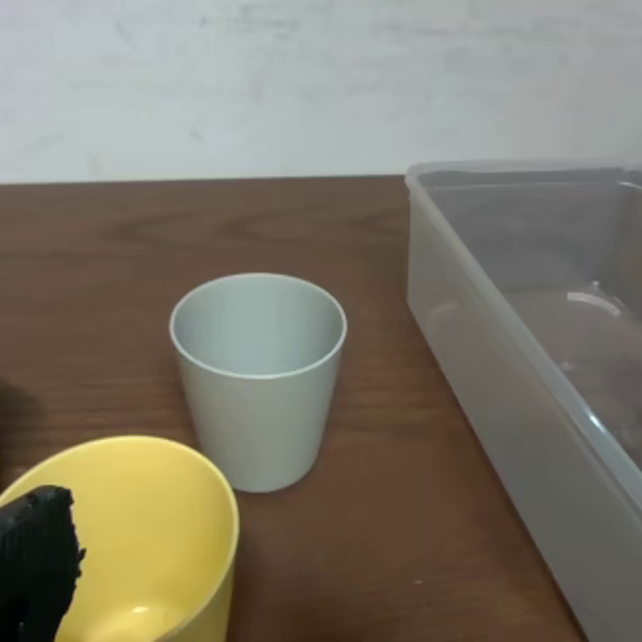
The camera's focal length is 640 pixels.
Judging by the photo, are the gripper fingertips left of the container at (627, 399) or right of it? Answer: left
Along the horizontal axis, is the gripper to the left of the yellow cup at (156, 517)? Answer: no
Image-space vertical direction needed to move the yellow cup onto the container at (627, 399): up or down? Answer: up
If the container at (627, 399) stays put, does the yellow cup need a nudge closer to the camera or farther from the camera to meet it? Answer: farther
